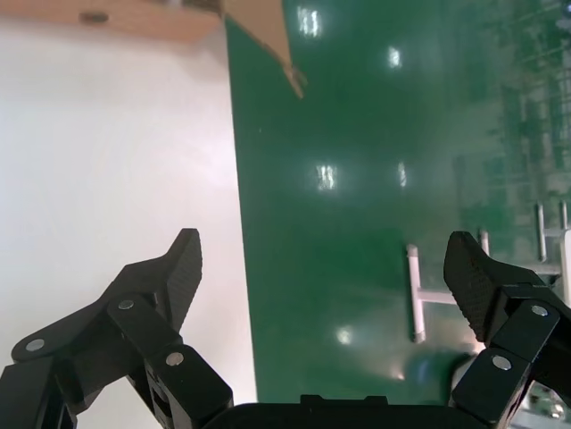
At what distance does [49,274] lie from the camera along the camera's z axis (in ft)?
0.87

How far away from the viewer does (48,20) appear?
26.8 centimetres

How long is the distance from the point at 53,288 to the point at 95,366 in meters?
0.20

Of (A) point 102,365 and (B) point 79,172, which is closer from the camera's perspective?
(A) point 102,365

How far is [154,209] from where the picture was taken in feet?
1.02

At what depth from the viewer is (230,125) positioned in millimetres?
356

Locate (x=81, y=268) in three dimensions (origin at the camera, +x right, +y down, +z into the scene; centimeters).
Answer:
(-14.3, 3.8, 27.7)

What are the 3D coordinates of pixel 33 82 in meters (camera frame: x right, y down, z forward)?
(-0.167, -0.087, 0.265)

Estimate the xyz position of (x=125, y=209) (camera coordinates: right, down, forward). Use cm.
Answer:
(-12.0, -0.4, 29.7)

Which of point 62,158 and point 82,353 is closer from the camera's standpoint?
point 82,353

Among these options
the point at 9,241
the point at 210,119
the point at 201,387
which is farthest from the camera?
the point at 210,119

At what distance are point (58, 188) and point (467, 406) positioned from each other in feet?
0.92

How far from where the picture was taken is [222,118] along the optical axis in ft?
1.15

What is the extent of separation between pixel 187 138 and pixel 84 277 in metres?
0.13

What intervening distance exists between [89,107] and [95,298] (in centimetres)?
13.6

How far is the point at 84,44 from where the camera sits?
0.933ft

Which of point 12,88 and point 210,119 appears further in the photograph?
point 210,119

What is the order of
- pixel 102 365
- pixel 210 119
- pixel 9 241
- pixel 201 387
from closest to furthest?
pixel 201 387, pixel 102 365, pixel 9 241, pixel 210 119

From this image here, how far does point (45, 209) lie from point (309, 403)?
25.9 centimetres

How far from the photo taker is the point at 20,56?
26.1 cm

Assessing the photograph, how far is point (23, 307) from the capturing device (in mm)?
255

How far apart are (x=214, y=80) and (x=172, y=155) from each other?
0.08 metres

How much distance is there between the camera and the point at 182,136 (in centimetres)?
32.7
